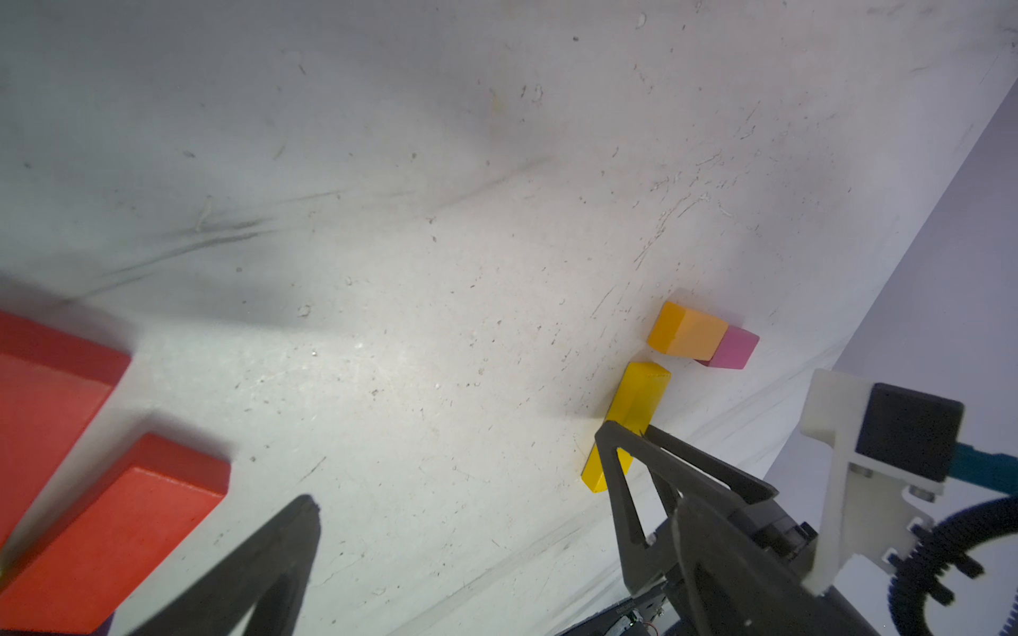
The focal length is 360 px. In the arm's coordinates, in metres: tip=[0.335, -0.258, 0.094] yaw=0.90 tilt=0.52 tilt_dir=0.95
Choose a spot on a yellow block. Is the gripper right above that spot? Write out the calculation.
Yellow block: at (687, 334)
Where the gripper would land: (414, 369)
Gap right in the picture ~ 0.168 m
Gap up in the picture ~ -0.022 m (measured parallel to the ground, though from here the point appears above the landing spot)
Picture right, in the arm's axes = (cos(yaw), sin(yaw)) = (cos(0.90), sin(0.90)) = (0.622, 0.783)
Picture up, in the arm's axes = (-sin(yaw), cos(yaw)) = (-0.783, 0.622)
Move = gap right * picture right + gap up * picture up = 0.168 * (0.622, 0.783) + (-0.022) * (-0.783, 0.622) = (0.122, 0.118) m
Goal = tip + move = (0.335, -0.258) + (0.122, 0.118) = (0.457, -0.140) m
Length of the move = sqrt(0.122**2 + 0.118**2) = 0.170 m
Lined up (within 0.02 m)? 0.170 >= 0.02, so no
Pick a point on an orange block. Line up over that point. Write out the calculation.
Orange block: at (111, 539)
Where the gripper would land: (414, 369)
Gap right in the picture ~ -0.100 m
Gap up in the picture ~ -0.017 m
Picture right, in the arm's axes = (cos(yaw), sin(yaw)) = (cos(0.90), sin(0.90)) = (0.622, 0.783)
Picture up, in the arm's axes = (-sin(yaw), cos(yaw)) = (-0.783, 0.622)
Move = gap right * picture right + gap up * picture up = -0.100 * (0.622, 0.783) + (-0.017) * (-0.783, 0.622) = (-0.049, -0.089) m
Goal = tip + move = (0.335, -0.258) + (-0.049, -0.089) = (0.286, -0.347) m
Length of the move = sqrt((-0.049)**2 + (-0.089)**2) = 0.102 m
Lined up already (within 0.02 m)? 0.102 >= 0.02, so no
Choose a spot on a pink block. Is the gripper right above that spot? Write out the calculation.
Pink block: at (737, 345)
Where the gripper would land: (414, 369)
Gap right in the picture ~ 0.238 m
Gap up in the picture ~ -0.050 m (measured parallel to the ground, though from here the point appears above the landing spot)
Picture right, in the arm's axes = (cos(yaw), sin(yaw)) = (cos(0.90), sin(0.90)) = (0.622, 0.783)
Picture up, in the arm's axes = (-sin(yaw), cos(yaw)) = (-0.783, 0.622)
Move = gap right * picture right + gap up * picture up = 0.238 * (0.622, 0.783) + (-0.050) * (-0.783, 0.622) = (0.187, 0.155) m
Goal = tip + move = (0.335, -0.258) + (0.187, 0.155) = (0.522, -0.103) m
Length of the move = sqrt(0.187**2 + 0.155**2) = 0.243 m
Lined up (within 0.02 m)? 0.243 >= 0.02, so no
